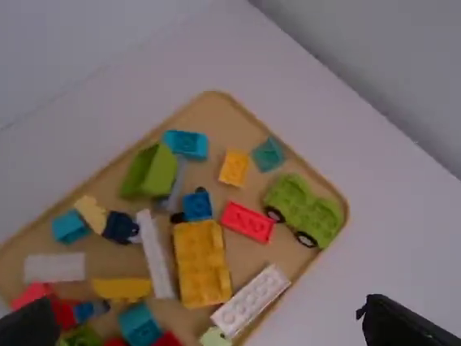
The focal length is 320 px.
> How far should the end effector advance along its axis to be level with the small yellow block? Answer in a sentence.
That'd be 31.0 centimeters.
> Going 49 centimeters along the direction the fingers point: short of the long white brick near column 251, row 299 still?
No.
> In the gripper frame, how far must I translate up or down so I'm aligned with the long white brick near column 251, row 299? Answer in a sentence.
You'd move 19.1 centimeters down.
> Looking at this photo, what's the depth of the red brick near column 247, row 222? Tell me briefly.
Roughly 39.4 centimeters from the viewpoint.
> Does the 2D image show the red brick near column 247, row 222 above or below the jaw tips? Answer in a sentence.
In the 2D image, the red brick near column 247, row 222 is above the jaw tips.
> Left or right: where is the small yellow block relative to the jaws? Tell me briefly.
Hmm, right.
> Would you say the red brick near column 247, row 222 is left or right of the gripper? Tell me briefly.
The red brick near column 247, row 222? right.
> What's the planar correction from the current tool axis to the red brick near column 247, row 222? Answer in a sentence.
Go 4.6 centimeters right and 12.8 centimeters down.
